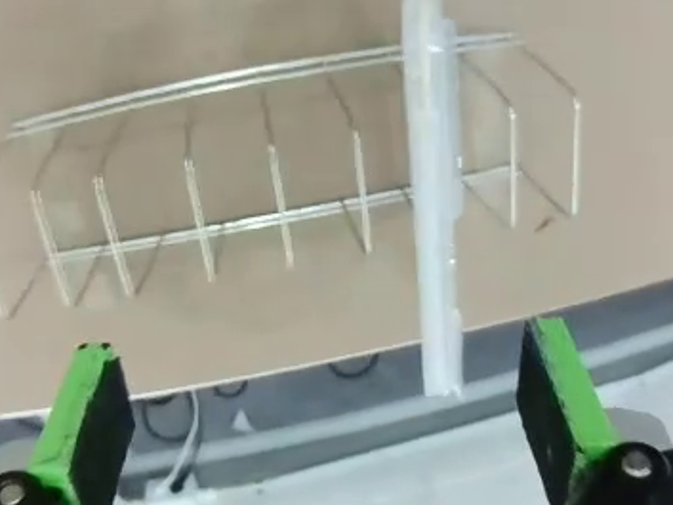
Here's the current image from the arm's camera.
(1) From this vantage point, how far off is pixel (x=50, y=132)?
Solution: About 38.3 centimetres
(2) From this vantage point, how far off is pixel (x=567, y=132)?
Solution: About 41.0 centimetres
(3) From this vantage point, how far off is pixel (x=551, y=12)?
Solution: About 37.6 centimetres
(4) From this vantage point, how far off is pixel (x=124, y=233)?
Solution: About 41.6 centimetres
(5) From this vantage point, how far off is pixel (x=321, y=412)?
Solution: About 170.6 centimetres
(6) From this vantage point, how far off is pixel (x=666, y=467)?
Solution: About 9.4 centimetres
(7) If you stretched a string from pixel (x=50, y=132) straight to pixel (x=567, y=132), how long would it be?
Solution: About 31.5 centimetres
